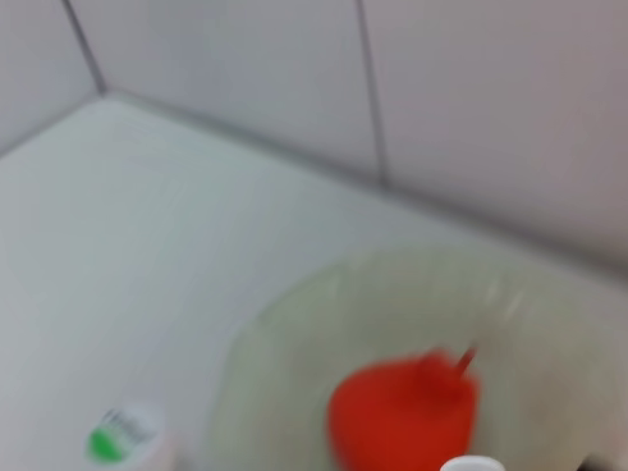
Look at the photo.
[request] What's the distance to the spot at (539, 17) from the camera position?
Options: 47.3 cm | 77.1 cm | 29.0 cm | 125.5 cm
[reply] 47.3 cm
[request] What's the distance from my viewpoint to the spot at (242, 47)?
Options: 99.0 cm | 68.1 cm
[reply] 68.1 cm
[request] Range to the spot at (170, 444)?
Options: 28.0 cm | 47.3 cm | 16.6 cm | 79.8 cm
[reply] 28.0 cm
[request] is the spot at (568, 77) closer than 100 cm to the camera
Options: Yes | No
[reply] Yes
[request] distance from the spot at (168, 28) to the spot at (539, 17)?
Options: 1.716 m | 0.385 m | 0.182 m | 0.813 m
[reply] 0.385 m
